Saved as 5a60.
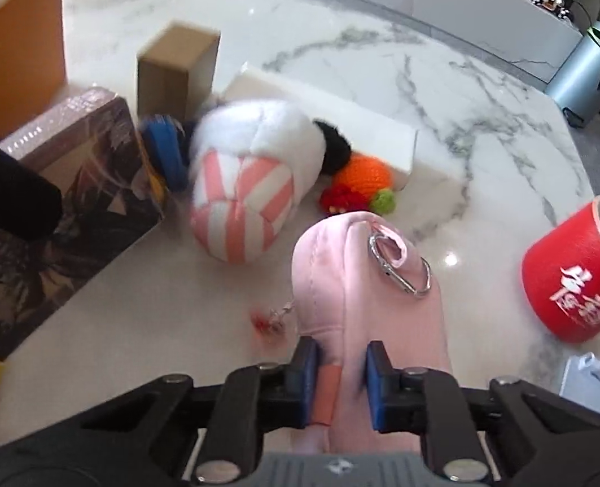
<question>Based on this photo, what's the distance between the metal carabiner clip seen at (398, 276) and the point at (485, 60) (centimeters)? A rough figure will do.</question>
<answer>170</answer>
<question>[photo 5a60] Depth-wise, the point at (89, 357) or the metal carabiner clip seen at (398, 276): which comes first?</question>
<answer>metal carabiner clip seen at (398, 276)</answer>
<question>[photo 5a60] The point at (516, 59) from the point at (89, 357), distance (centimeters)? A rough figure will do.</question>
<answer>191</answer>
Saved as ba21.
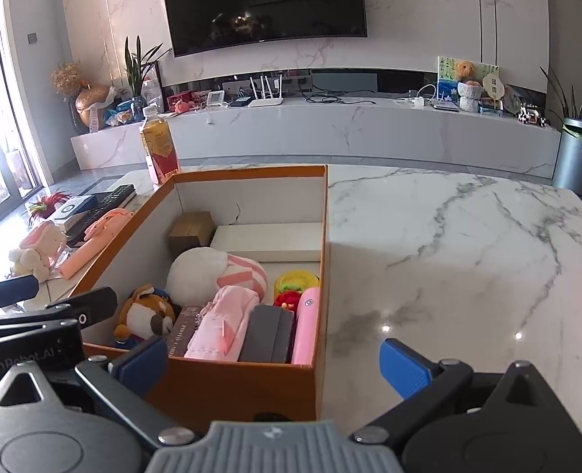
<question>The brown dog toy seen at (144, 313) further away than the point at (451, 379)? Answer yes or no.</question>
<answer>Yes</answer>
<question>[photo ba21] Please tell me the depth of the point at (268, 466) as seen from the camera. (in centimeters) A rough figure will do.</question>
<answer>4</answer>
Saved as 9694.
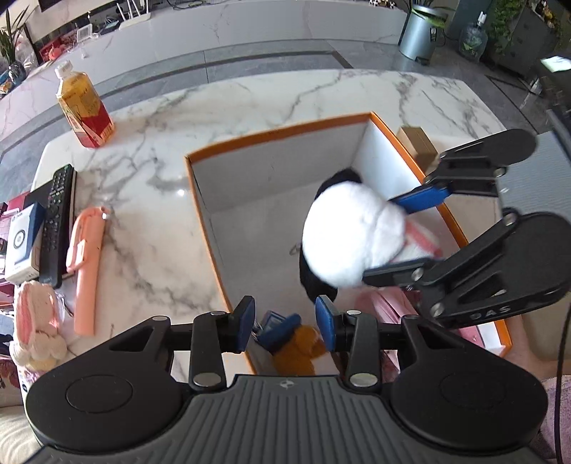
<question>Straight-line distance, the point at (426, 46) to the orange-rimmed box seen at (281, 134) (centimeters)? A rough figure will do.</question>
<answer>185</answer>
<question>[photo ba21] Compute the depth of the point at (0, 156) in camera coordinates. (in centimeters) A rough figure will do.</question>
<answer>182</answer>
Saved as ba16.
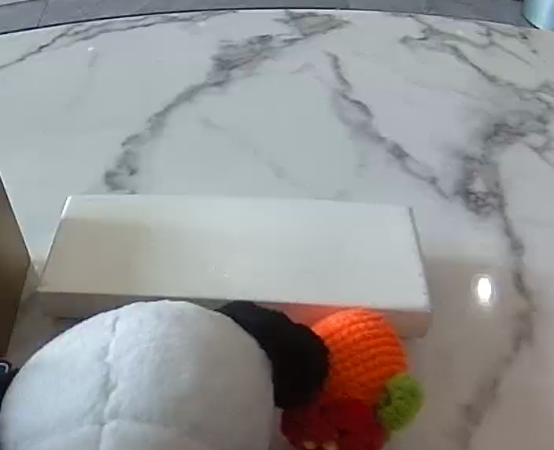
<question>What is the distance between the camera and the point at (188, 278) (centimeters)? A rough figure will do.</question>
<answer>22</answer>
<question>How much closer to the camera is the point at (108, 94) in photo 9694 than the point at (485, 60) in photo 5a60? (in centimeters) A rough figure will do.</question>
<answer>41</answer>
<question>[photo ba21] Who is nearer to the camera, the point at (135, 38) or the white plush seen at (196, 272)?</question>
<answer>white plush seen at (196, 272)</answer>
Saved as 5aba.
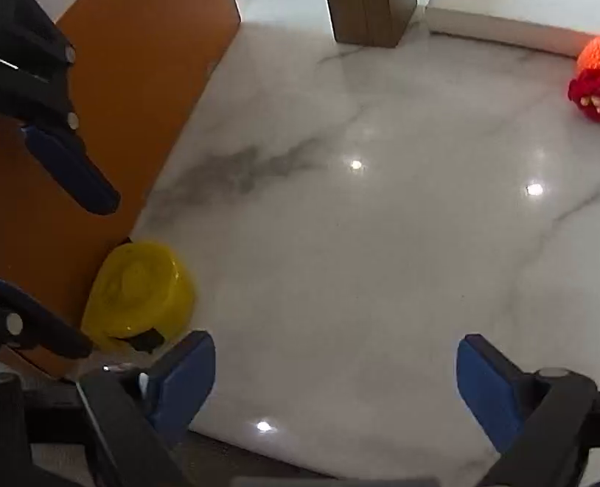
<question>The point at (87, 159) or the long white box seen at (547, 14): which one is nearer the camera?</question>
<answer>point at (87, 159)</answer>
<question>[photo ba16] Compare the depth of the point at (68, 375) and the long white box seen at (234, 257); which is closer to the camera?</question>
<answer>point at (68, 375)</answer>
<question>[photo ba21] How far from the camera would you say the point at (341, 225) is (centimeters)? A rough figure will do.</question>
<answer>53</answer>
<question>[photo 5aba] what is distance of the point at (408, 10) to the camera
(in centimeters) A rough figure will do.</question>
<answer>34</answer>
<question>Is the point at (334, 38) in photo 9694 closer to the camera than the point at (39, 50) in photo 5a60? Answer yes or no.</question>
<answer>No</answer>
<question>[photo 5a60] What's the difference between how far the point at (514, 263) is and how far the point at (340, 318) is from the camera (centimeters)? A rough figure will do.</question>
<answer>18</answer>
